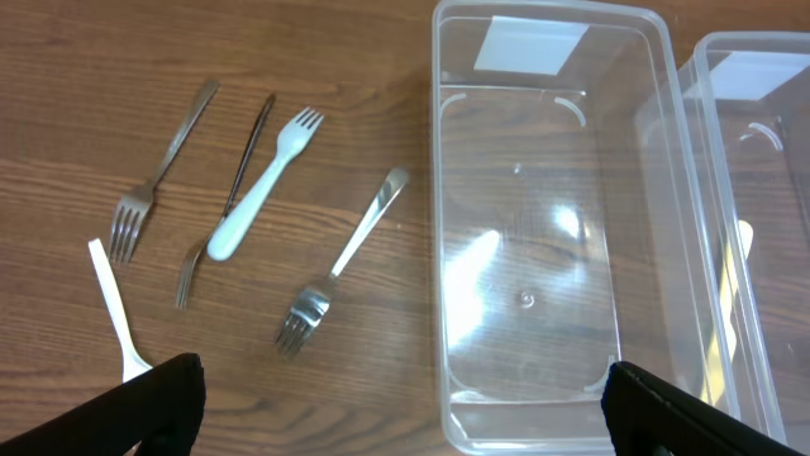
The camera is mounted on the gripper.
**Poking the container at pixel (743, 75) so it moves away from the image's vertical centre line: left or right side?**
left

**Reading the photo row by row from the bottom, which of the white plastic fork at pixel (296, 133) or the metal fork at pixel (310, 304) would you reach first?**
the metal fork

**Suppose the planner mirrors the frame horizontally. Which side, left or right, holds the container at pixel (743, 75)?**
left

